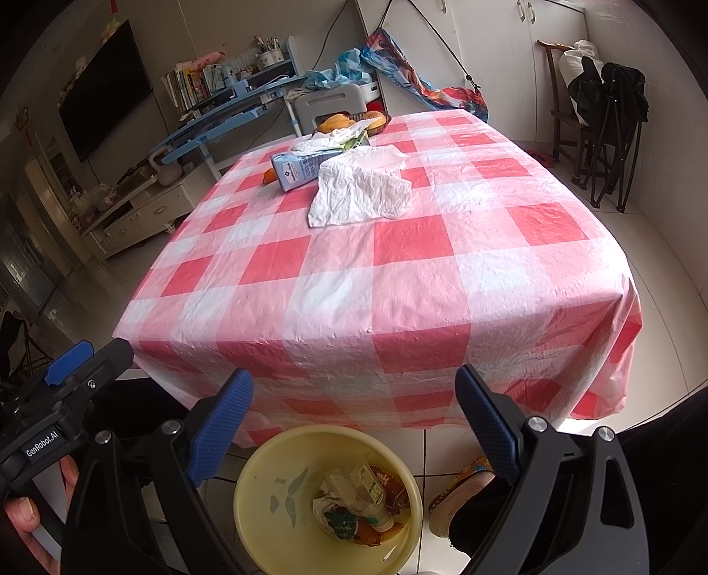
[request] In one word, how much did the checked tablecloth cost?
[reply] Unknown
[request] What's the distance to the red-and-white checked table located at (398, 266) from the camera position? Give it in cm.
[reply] About 17.8 cm.
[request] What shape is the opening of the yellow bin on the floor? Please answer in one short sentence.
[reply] The opening of the bin is round.
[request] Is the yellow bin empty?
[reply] No, there's trash in it.
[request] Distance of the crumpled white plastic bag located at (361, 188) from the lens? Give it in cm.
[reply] About 24.4 cm.
